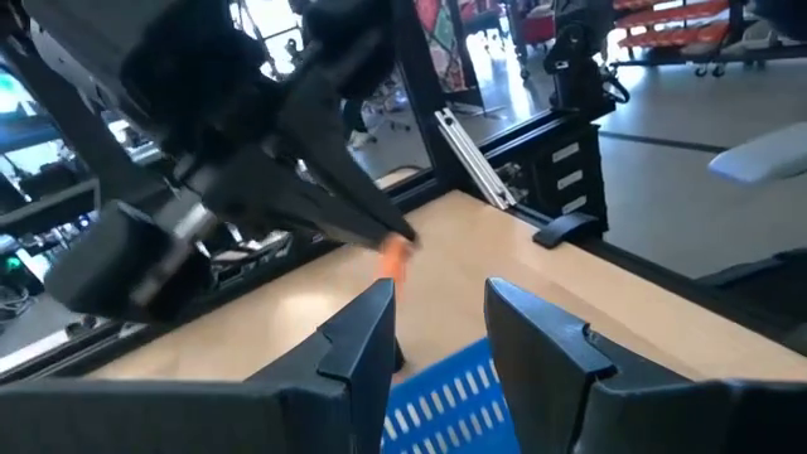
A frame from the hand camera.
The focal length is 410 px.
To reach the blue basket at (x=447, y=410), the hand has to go right.
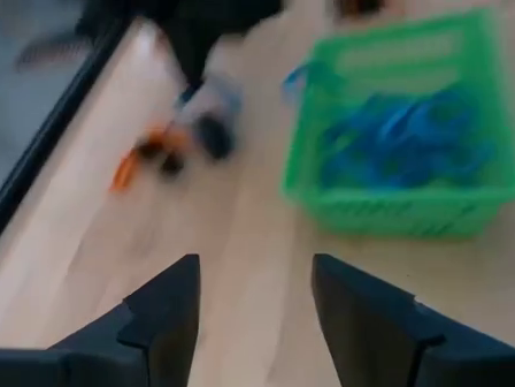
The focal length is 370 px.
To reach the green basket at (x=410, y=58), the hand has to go right.
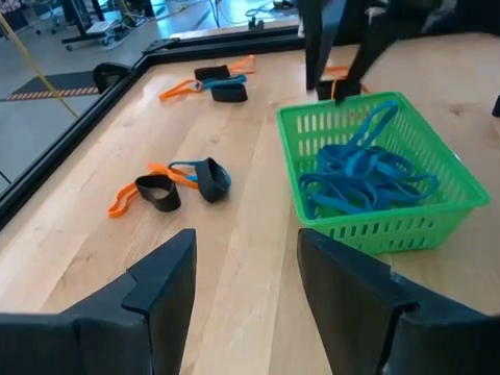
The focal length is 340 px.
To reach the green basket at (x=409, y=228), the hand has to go right.
